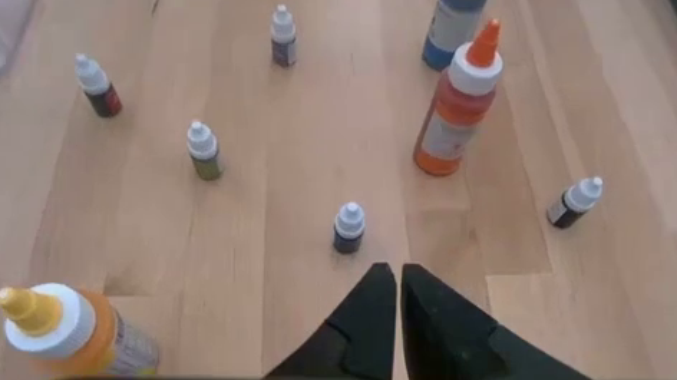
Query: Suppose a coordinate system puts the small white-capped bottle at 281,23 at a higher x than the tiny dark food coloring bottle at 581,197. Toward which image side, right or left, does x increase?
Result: left
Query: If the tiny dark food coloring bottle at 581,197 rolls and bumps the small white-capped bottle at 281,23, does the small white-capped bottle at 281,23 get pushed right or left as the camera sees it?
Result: left
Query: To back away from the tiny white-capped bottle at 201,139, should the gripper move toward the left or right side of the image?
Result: right
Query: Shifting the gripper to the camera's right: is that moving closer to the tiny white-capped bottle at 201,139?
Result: no
